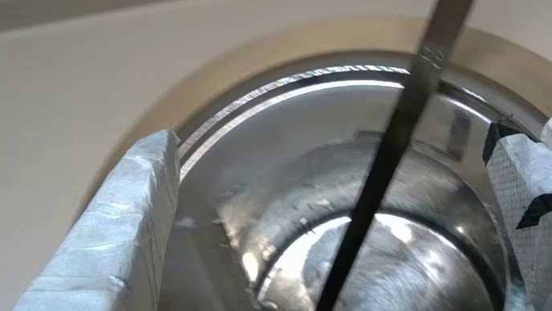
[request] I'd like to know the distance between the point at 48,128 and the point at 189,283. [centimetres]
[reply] 13.3 cm
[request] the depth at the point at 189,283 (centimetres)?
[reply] 23.5 cm
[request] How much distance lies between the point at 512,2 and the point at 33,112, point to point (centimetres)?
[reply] 27.6 cm
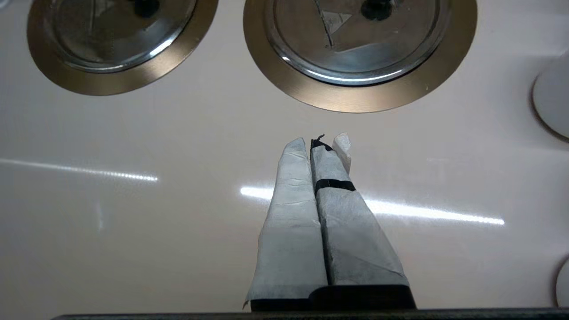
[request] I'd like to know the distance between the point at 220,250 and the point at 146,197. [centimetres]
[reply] 10.9 cm
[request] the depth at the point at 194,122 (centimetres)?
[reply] 34.9 cm
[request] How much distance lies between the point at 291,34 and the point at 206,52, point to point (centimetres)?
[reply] 11.4 cm
